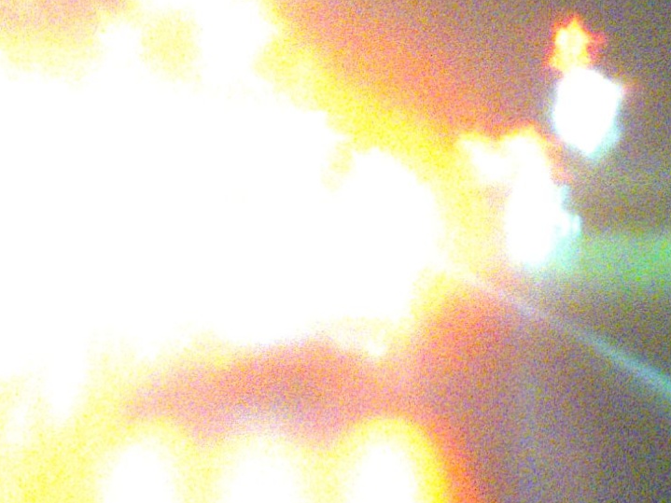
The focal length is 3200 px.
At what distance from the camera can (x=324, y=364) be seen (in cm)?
1662

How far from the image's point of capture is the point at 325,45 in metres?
68.0

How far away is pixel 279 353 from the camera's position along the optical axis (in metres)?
16.6

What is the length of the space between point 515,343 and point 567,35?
177 feet

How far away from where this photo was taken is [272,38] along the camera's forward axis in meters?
67.9

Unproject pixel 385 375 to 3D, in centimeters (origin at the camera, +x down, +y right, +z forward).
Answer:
(64, 26, 1678)

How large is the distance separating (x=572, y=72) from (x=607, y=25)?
4.13 feet

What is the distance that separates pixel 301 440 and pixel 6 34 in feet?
169

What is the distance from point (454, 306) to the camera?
655 inches

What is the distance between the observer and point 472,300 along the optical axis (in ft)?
54.4

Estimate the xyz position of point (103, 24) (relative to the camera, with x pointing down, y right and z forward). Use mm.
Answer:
(-4751, -4897, 67659)

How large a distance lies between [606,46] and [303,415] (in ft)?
176

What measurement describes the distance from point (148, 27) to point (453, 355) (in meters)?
51.5

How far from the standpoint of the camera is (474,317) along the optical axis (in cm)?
1655

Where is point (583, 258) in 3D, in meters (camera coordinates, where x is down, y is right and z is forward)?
(0.07, 2.57, 33.02)

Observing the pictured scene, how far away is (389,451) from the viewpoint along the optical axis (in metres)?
16.7

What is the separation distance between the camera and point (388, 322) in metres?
16.6

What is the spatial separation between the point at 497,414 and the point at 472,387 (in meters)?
0.31
